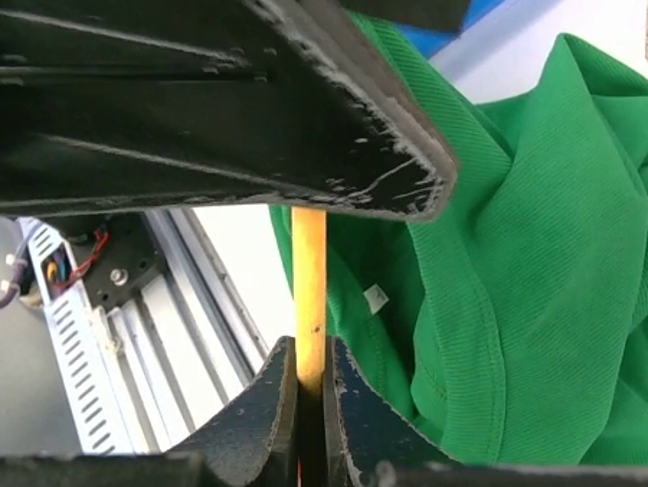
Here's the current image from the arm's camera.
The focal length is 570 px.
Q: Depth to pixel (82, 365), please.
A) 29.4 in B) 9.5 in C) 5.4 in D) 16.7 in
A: D)
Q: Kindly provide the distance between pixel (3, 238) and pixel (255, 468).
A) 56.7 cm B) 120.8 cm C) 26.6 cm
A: A)
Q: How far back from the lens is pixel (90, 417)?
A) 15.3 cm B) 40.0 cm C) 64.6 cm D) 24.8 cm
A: B)
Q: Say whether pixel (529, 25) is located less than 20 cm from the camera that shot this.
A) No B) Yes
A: A)
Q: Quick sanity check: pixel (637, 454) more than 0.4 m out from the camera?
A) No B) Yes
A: A)
